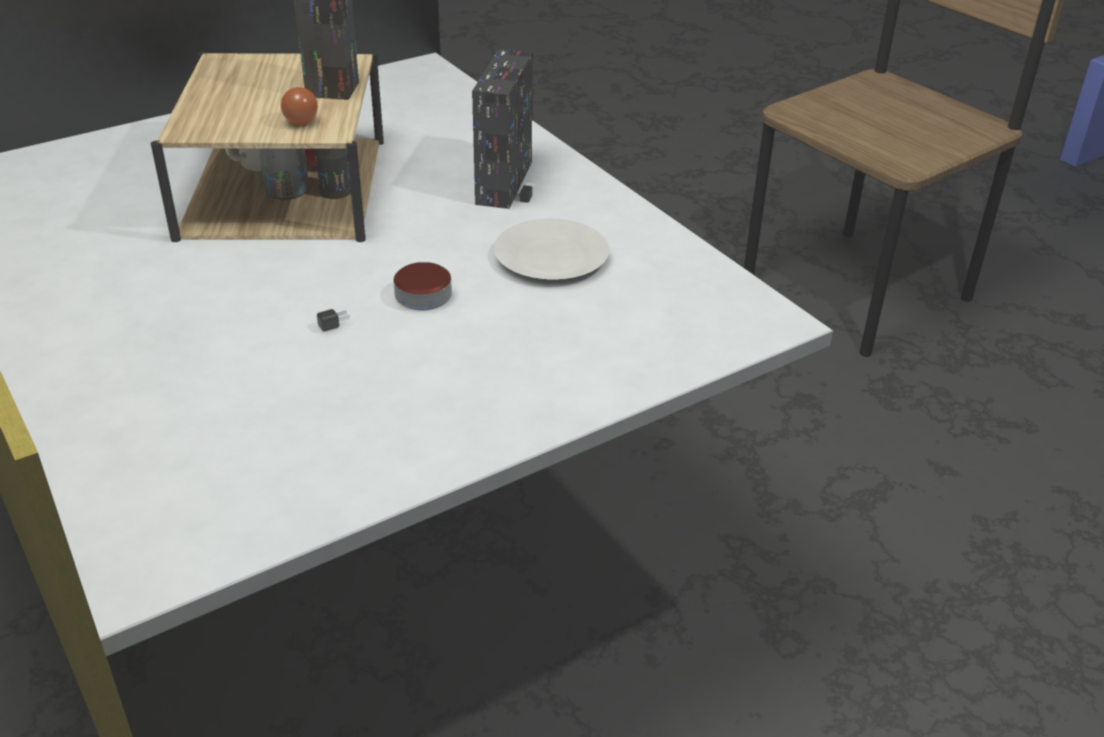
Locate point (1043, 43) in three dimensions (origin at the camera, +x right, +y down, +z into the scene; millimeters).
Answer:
(1042, -689, 2486)

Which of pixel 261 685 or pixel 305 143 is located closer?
pixel 305 143

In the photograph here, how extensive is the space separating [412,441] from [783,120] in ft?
4.89

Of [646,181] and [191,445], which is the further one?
[646,181]

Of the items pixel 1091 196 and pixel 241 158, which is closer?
pixel 241 158

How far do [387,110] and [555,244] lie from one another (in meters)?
0.59

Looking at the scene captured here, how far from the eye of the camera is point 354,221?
1.84 metres

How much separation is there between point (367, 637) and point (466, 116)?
976mm

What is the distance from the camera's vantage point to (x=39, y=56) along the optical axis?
2032 mm

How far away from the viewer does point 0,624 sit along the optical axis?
6.681 ft

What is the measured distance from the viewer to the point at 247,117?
5.994 feet

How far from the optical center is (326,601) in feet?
6.86

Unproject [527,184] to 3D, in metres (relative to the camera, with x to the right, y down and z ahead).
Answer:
(-0.042, -0.312, 1.988)

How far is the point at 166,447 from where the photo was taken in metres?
1.47

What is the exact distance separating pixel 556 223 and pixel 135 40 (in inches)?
34.05

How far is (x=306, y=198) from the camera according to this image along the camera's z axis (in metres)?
1.95

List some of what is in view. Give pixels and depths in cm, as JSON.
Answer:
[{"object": "plate", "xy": [551, 248], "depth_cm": 184.7}, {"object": "can", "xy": [423, 286], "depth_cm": 170.1}]

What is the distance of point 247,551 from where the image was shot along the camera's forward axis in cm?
132.7
